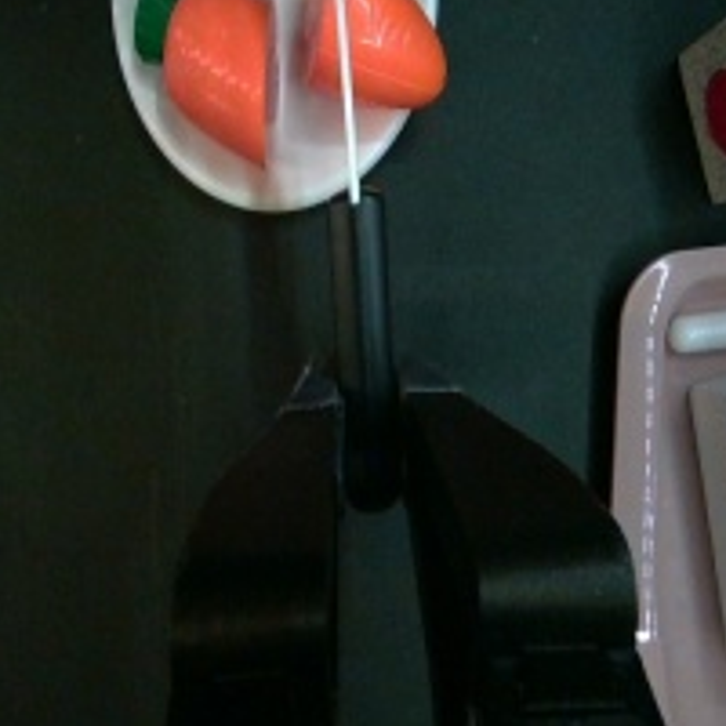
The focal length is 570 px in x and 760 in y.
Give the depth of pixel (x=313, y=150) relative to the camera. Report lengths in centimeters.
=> 18.6 centimeters
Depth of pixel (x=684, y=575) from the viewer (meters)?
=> 0.199 meters
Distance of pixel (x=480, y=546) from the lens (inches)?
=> 3.1 inches
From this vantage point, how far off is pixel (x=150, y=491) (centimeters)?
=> 19.6 centimeters
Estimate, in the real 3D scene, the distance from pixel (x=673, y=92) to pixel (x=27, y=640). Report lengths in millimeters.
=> 268 millimeters
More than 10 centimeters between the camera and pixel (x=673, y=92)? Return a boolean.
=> True
